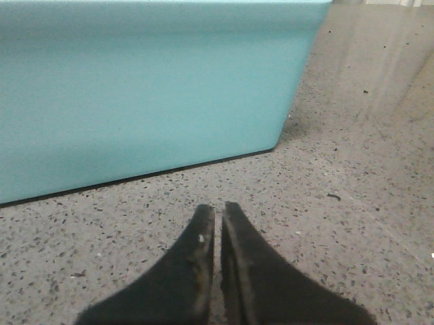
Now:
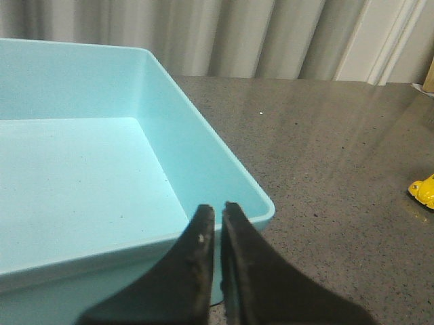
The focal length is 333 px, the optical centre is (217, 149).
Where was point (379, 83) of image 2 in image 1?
[413, 5]
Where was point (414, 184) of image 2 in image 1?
out of view
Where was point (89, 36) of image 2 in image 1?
out of view
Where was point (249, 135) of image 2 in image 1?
hidden
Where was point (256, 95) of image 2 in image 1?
hidden
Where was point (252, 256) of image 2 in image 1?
on the gripper
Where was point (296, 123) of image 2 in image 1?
[329, 30]
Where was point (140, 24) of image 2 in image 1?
out of view
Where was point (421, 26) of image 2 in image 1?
out of view
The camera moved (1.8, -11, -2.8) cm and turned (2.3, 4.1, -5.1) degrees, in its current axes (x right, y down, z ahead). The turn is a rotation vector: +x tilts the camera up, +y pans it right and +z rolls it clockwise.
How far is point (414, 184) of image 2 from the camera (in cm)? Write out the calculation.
Same point in image 1: out of view, so can't triangulate
Depth by eye ≈ 47.3 cm
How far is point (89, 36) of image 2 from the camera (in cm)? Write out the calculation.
Same point in image 1: out of view, so can't triangulate
Depth by eye ≈ 56.8 cm
